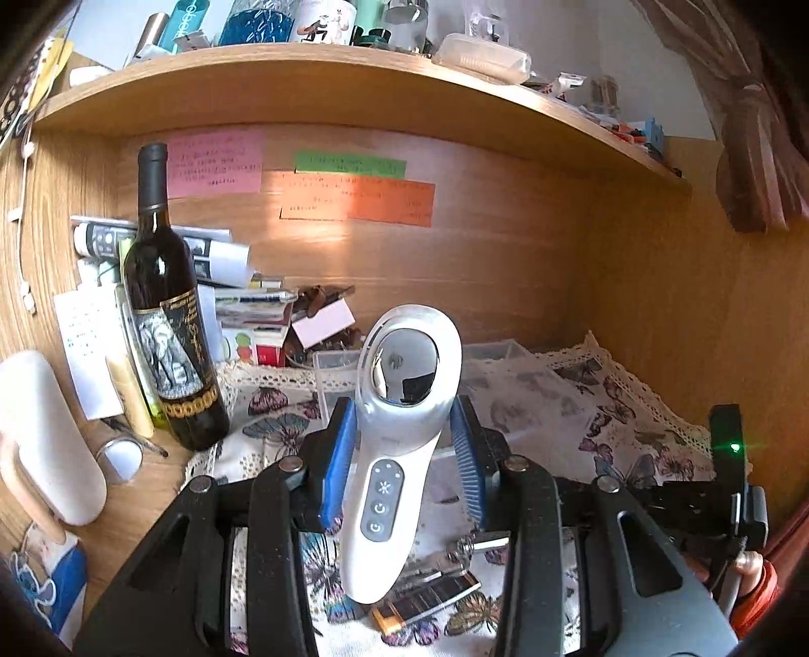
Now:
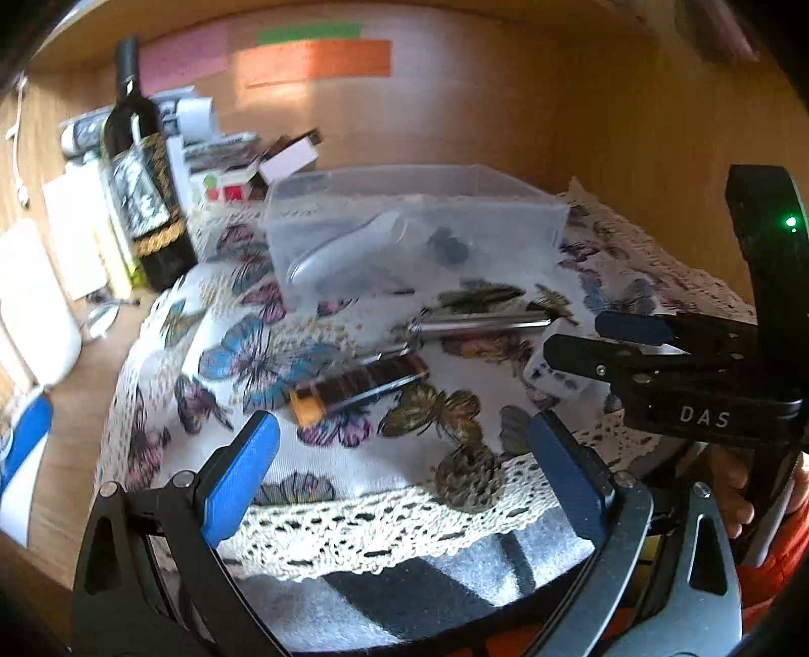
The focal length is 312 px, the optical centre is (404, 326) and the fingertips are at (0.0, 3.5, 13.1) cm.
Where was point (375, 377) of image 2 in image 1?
[440, 594]
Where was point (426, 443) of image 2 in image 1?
[480, 637]
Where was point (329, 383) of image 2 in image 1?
[404, 601]
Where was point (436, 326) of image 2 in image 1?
[483, 543]
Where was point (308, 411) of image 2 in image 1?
[391, 626]
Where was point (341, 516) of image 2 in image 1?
out of view
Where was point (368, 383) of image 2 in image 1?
[436, 600]
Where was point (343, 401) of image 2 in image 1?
[417, 615]
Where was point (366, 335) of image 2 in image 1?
[423, 550]
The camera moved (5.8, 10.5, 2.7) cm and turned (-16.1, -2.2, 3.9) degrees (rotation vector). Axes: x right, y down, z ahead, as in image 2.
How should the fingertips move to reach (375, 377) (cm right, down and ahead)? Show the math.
In image 1: (440, 594)
Lens distortion: too large to triangulate
Estimated depth ≈ 16.9 cm
Right of the camera = (x - centre x) · depth / focal length = (375 - 404) · 16.9 / 312 = -1.6 cm
Down from the camera = (y - centre y) · depth / focal length = (377 - 326) · 16.9 / 312 = 2.8 cm
From the fingertips = (right, down, depth) - fingertips = (-1.6, 2.8, 16.9) - (0.0, 3.5, 13.1) = (-1.6, -0.7, 3.8) cm
Between the fingers? no
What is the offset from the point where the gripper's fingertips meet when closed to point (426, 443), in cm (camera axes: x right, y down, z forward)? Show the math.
In image 1: (480, 637)
Lens distortion: too large to triangulate
Estimated depth ≈ 14.7 cm
Right of the camera ≈ 1.1 cm
Down from the camera ≈ 5.8 cm
From the fingertips = (right, down, depth) - fingertips = (1.1, 5.8, 14.7) - (0.0, 3.5, 13.1) = (1.1, 2.3, 1.6) cm
Between the fingers? no
